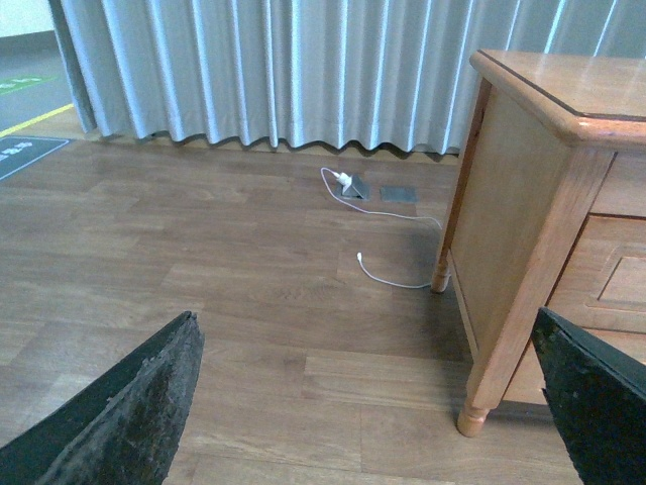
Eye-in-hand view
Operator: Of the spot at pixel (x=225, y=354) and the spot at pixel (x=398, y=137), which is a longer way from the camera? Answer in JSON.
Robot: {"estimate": "spot at pixel (x=398, y=137)"}
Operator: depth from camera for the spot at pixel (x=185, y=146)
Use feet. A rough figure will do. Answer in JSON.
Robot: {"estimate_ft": 6}
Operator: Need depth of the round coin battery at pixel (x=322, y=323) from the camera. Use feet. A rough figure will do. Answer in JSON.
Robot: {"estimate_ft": null}
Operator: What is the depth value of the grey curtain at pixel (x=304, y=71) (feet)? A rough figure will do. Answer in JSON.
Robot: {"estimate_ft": 5}
